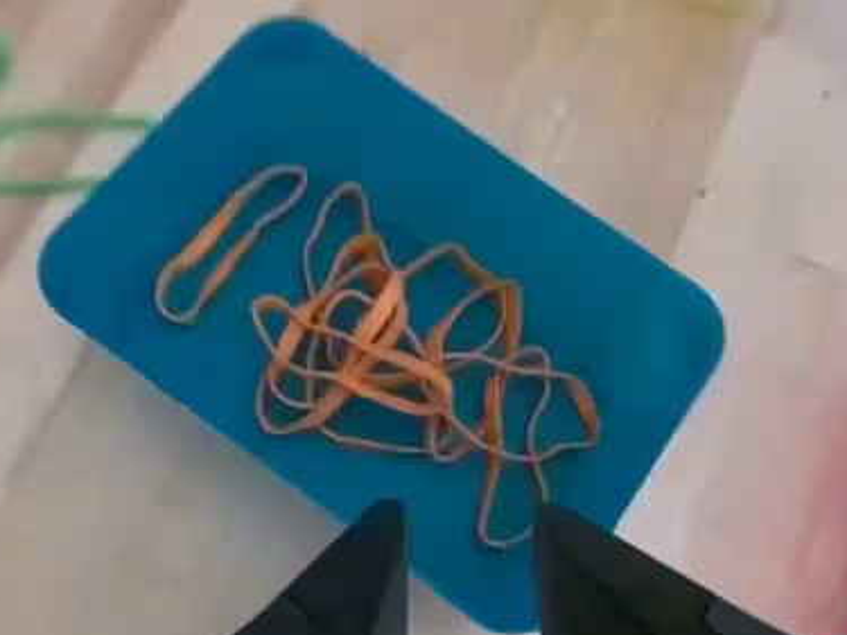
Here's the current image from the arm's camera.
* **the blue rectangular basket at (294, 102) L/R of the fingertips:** Left
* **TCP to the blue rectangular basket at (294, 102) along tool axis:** 20 cm
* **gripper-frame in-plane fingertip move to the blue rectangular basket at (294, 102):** Left by 5 cm, up by 7 cm
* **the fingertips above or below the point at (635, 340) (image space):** Below
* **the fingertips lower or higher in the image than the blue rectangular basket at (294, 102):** Lower
